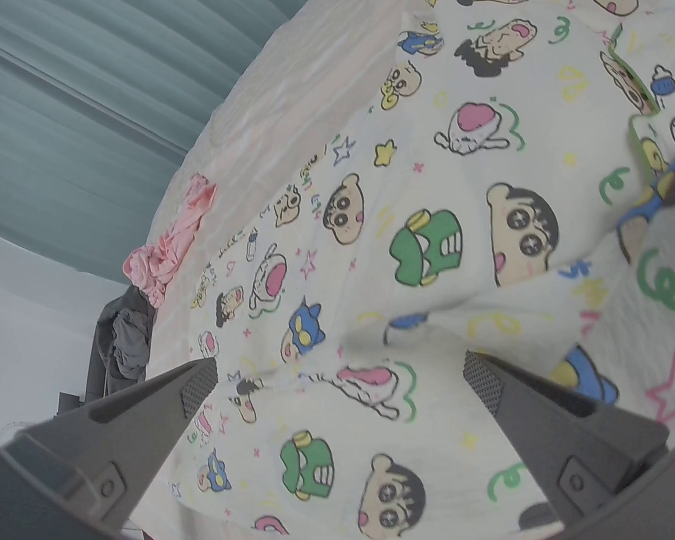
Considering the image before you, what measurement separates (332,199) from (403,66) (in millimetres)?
131

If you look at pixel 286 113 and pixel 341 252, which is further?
pixel 286 113

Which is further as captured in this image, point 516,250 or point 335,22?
point 335,22

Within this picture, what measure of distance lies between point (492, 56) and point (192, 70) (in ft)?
4.871

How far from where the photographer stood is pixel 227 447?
20.0 cm

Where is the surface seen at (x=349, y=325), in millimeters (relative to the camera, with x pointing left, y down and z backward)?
(-7, 36, -168)

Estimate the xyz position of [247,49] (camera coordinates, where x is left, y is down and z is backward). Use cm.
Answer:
(46.3, -109.7, -98.3)

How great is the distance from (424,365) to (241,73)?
1.528 m

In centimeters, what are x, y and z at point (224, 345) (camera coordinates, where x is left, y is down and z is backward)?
(12.3, 8.5, -27.1)

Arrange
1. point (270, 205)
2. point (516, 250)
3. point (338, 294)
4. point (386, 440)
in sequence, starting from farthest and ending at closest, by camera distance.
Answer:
point (270, 205), point (338, 294), point (386, 440), point (516, 250)

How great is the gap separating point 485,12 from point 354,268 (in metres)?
0.220

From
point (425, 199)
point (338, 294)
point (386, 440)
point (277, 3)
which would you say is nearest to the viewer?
point (386, 440)

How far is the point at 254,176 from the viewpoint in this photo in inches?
13.88

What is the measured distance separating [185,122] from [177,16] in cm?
57.9

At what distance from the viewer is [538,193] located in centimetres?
10.2

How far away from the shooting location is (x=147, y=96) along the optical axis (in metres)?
0.993

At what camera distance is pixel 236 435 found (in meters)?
0.202

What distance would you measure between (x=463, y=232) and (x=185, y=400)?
0.144 m

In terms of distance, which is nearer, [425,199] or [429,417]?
[429,417]

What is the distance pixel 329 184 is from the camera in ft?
0.721

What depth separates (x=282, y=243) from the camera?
0.806 ft

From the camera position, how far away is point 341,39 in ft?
1.044

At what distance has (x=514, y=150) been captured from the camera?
0.111 meters
